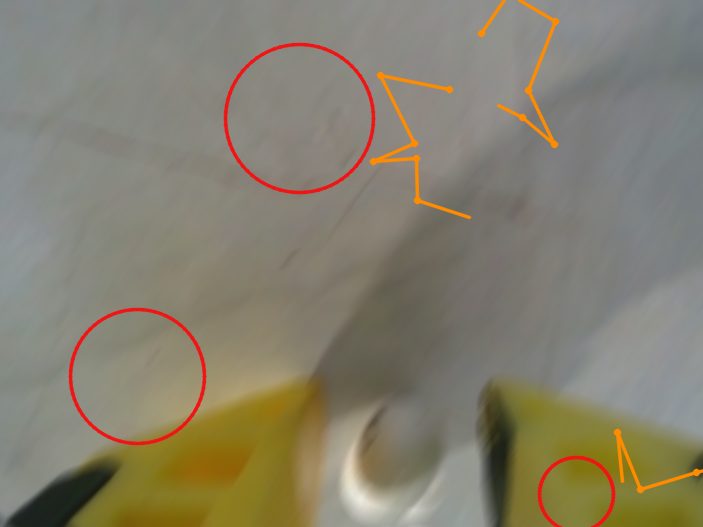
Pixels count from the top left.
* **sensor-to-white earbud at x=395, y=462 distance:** 0.09 m
